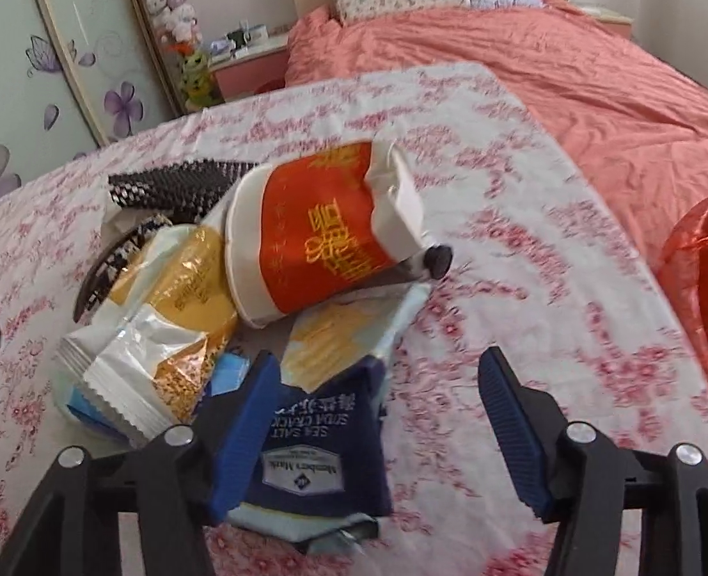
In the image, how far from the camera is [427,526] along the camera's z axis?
120mm

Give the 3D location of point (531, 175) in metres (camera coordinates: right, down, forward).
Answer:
(0.115, -0.072, 0.230)

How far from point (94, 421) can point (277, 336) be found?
0.093 metres

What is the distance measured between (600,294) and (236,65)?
1983 mm

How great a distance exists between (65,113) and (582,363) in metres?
1.774

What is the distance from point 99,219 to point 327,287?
0.886ft

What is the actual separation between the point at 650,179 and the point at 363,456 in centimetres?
72.5

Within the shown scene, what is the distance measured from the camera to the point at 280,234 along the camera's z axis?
168mm

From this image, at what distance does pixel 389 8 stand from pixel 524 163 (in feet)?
5.910

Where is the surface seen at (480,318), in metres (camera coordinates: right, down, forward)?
(0.057, 0.014, 0.172)

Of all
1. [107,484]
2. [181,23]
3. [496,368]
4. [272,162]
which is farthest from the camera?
[181,23]

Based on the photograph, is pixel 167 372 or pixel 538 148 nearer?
pixel 167 372

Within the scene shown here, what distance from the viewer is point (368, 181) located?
16.7 cm

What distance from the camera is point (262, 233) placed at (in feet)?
0.557

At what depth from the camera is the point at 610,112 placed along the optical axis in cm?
75.7

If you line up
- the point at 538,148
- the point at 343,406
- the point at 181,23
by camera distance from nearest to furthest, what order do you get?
1. the point at 343,406
2. the point at 538,148
3. the point at 181,23

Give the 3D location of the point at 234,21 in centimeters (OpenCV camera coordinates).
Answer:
(-70.8, -148.3, 177.9)

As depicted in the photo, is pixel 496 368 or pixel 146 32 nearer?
pixel 496 368

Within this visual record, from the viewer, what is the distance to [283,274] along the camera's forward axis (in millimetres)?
162

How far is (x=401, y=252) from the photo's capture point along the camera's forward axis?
15.3cm

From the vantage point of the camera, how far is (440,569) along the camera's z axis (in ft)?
0.356

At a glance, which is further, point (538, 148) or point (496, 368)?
point (538, 148)

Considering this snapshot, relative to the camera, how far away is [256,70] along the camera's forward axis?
5.543 feet
